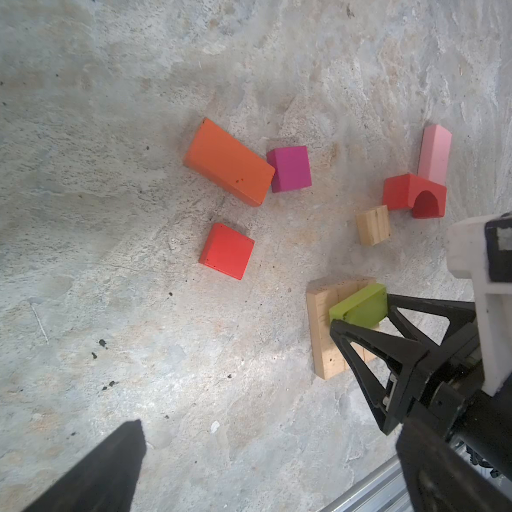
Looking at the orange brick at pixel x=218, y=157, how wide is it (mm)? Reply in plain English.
I'd put it at 32 millimeters.
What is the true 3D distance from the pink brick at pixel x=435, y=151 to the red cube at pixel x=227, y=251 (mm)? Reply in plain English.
Best guess: 255 millimeters.
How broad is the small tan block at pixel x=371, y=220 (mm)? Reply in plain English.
32 millimeters, roughly.
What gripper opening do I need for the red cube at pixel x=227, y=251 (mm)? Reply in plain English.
It's about 33 millimeters across.
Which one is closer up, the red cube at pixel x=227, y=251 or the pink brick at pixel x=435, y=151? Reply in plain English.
Pretty sure it's the red cube.
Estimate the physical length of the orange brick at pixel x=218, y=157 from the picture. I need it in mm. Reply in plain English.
Roughly 60 millimeters.
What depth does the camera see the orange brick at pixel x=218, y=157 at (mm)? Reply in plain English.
Roughly 197 millimeters.
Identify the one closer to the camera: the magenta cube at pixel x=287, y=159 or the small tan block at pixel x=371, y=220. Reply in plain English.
Closer: the magenta cube
